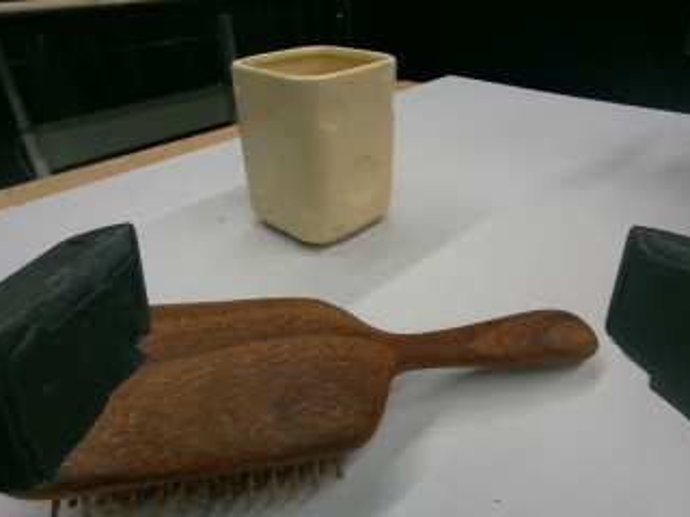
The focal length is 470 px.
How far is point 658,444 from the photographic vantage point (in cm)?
18.7

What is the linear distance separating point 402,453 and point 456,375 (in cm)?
5.0

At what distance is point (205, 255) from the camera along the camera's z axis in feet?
1.015

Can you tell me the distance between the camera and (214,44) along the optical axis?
5.605ft

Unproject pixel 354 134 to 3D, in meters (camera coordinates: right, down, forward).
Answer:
(0.006, -0.074, 0.279)

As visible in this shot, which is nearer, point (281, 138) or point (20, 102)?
point (281, 138)

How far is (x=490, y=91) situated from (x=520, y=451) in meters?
0.565

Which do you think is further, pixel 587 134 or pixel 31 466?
pixel 587 134

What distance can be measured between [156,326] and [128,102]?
1.731 metres

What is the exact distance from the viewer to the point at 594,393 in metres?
0.209

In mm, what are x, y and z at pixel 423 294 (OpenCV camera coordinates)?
(45, 21, 271)

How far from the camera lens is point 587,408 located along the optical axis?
0.203 metres

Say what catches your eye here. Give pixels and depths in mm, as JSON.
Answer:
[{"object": "cup", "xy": [318, 138], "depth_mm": 264}, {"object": "hairbrush", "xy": [298, 388], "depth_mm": 163}]

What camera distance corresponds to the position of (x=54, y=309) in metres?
0.066

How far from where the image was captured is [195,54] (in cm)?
169.7

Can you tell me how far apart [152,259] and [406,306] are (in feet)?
0.553

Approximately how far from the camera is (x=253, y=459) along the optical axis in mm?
147

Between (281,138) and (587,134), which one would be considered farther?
(587,134)
